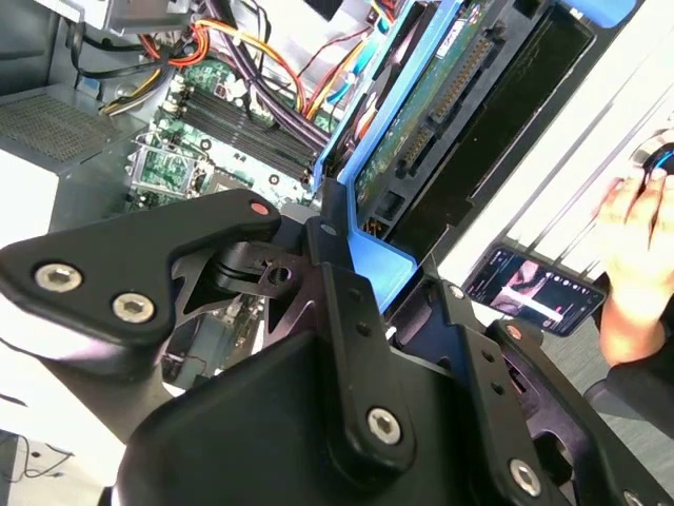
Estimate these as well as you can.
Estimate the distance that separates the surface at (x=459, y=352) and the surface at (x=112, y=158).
36.2 cm
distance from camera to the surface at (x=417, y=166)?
13.4 cm
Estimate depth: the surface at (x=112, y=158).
36.1 cm
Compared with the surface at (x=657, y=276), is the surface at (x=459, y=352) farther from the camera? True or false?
false
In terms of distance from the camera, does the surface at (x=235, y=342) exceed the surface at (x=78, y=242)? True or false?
true
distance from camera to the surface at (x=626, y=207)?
41.8 cm
